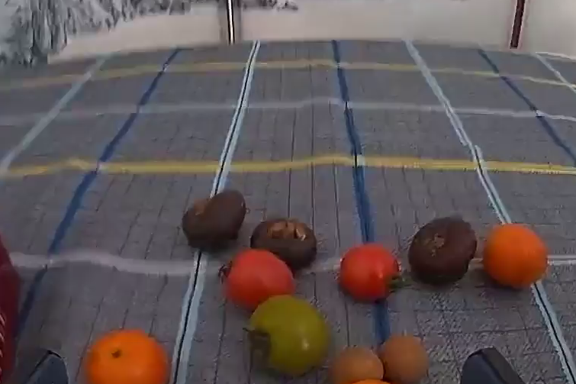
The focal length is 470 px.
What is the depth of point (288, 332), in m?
0.21
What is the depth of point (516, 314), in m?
0.24
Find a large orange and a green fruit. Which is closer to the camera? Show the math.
Large orange: at (515, 253), depth ~ 23.6 cm
Green fruit: at (290, 337), depth ~ 21.3 cm
Comparison: 21.3 < 23.6
Answer: green fruit
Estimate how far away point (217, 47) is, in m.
0.72
